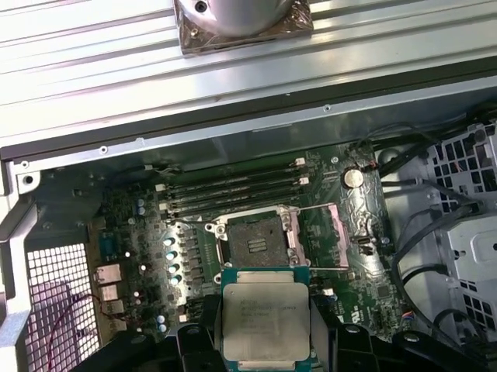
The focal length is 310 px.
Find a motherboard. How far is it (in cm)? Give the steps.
Position in the image: (300, 208)
Edges: (119, 271), (391, 239)
Apparent size = sqrt((391 - 119)^2 + (271 - 239)^2) = 274 px
Real size: about 28.2 cm
Depth = focal length * real size / apparent size = 310 * 28.2 / 274 = 31.9 cm
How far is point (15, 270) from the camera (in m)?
0.20
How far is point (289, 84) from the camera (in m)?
0.36
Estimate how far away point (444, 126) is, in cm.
32.7
